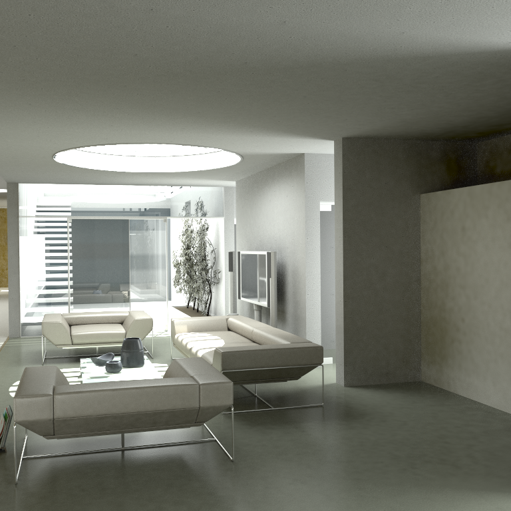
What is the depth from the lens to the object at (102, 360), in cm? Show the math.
Edges: (92, 362), (114, 356)
Physical size across the view ≈ 25.8 cm
Size in the image = √((114 − 92)² + (362 − 356)²) = 23 px
Focal length ≈ 590 px
Distance = focal length × physical size / size in the image = 590 × 25.8 / 23 = 661.8 cm
